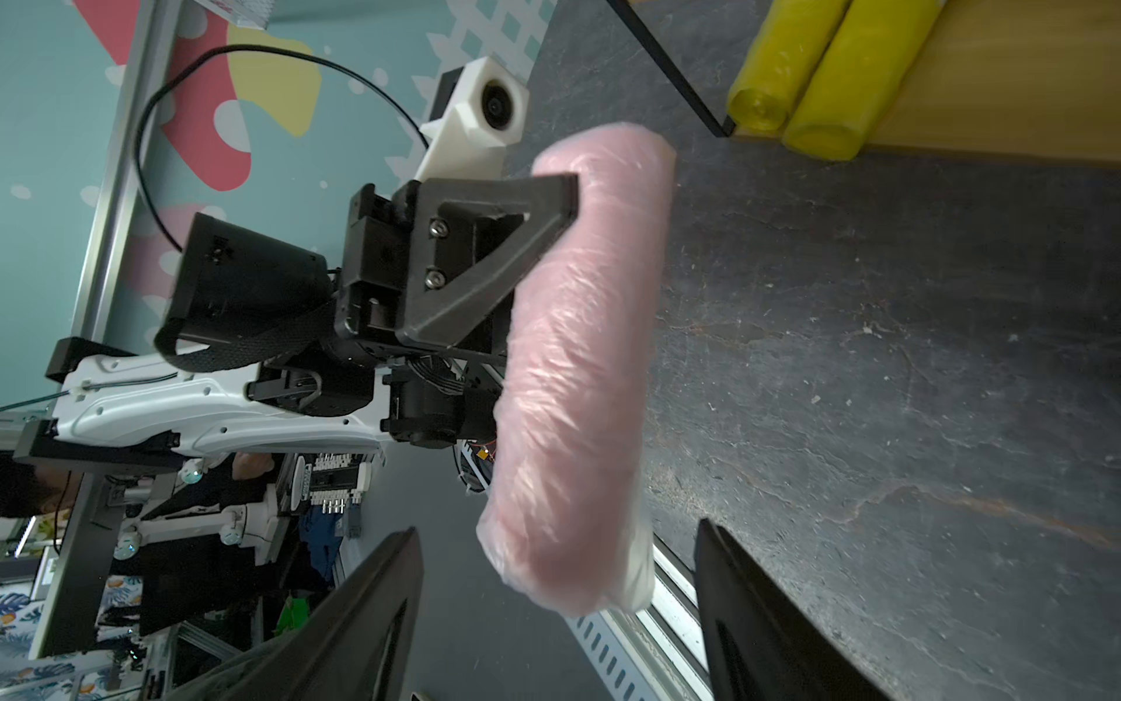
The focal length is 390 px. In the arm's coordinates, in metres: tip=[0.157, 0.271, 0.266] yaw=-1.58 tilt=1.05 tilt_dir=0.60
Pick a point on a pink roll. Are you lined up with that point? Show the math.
Pink roll: at (566, 534)
Spot straight below the gripper: (598, 554)
Error right in the image ≈ -0.006 m
Error up in the image ≈ 0.004 m
Image right, in the arm's axes = (cos(yaw), sin(yaw)) = (cos(-1.58), sin(-1.58)) = (-0.009, -1.000)
Image up, in the arm's axes = (-sin(yaw), cos(yaw)) = (1.000, -0.009)
Move = error right * image right + error up * image up = -0.006 * (-0.009, -1.000) + 0.004 * (1.000, -0.009) = (0.004, 0.006) m
Target = tip + move = (0.157, 0.271) + (0.004, 0.006) = (0.161, 0.277) m
Distance to move = sqrt(0.004^2 + 0.006^2) = 0.007 m
Lined up (within 0.02 m)? 0.007 < 0.02, so yes
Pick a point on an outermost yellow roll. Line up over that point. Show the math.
Outermost yellow roll: at (885, 27)
Spot straight below the gripper: (598, 554)
Error right in the image ≈ 0.098 m
Error up in the image ≈ 0.271 m
Image right, in the arm's axes = (cos(yaw), sin(yaw)) = (cos(-1.58), sin(-1.58)) = (-0.009, -1.000)
Image up, in the arm's axes = (-sin(yaw), cos(yaw)) = (1.000, -0.009)
Move = error right * image right + error up * image up = 0.098 * (-0.009, -1.000) + 0.271 * (1.000, -0.009) = (0.270, -0.100) m
Target = tip + move = (0.157, 0.271) + (0.270, -0.100) = (0.427, 0.171) m
Distance to move = sqrt(0.270^2 + (-0.100)^2) = 0.288 m
Lined up already (within 0.02 m)? 0.288 >= 0.02, so no
